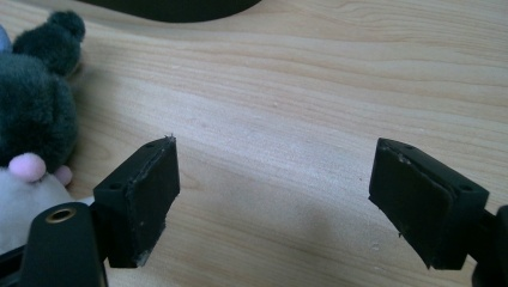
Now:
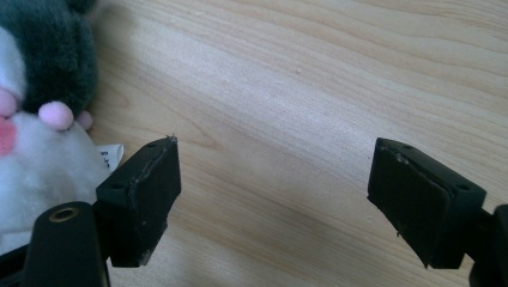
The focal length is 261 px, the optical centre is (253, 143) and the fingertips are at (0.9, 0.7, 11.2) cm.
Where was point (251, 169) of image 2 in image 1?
[237, 206]
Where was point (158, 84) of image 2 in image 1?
[139, 133]
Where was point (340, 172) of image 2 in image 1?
[333, 198]
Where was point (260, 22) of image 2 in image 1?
[233, 67]
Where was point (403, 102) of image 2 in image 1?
[384, 120]
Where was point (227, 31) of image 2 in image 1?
[202, 79]
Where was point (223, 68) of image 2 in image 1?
[201, 111]
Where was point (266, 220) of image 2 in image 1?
[260, 260]
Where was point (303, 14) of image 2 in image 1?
[273, 56]
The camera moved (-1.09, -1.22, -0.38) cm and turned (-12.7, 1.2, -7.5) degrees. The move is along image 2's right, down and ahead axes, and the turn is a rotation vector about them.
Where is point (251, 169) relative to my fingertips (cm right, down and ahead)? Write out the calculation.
In image 1: (237, 206)
Lens distortion: small
With the camera's turn undone = (237, 206) rotated by (12.7, -1.2, 7.5) degrees = (228, 144)
Shift in y = 144 - 169 = -25 px
Pixels from centre = 144 - 143 = 1 px
Depth = (focal length × move down - pixels from centre × move ahead) / shift = (261 × (-1.22) - 1 × (-0.38)) / (-25) = (-318.42 - (-0.38)) / (-25) = -318.04 / (-25) = 12.7 cm
Right of the camera = (x - centre x) × depth / focal length = (251 - 253) × 12.7 / 261 = -0.1 cm
Down from the camera = (y - centre y) × depth / focal length = (169 - 143) × 12.7 / 261 = 1.3 cm
Offset = (right, down, depth) - fingertips = (-0.1, 1.3, 12.7) - (0.9, 0.7, 11.2) = (-1.0, 0.6, 1.5) cm
Between the fingers? maybe
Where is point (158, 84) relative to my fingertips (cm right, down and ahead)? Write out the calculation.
In image 1: (139, 133)
Lens distortion: small
With the camera's turn undone = (139, 133) rotated by (12.7, -1.2, 7.5) degrees = (134, 57)
Shift in y = 57 - 84 = -27 px
Pixels from centre = 57 - 143 = -86 px
Depth = (focal length × move down - pixels from centre × move ahead) / shift = (261 × (-1.22) - (-86) × (-0.38)) / (-27) = (-318.42 - 32.68) / (-27) = -351.1 / (-27) = 13.0 cm
Right of the camera = (x - centre x) × depth / focal length = (158 - 253) × 13.0 / 261 = -4.7 cm
Down from the camera = (y - centre y) × depth / focal length = (84 - 143) × 13.0 / 261 = -2.9 cm
Offset = (right, down, depth) - fingertips = (-4.7, -2.9, 13.0) - (0.9, 0.7, 11.2) = (-5.6, -3.6, 1.8) cm
Between the fingers? no
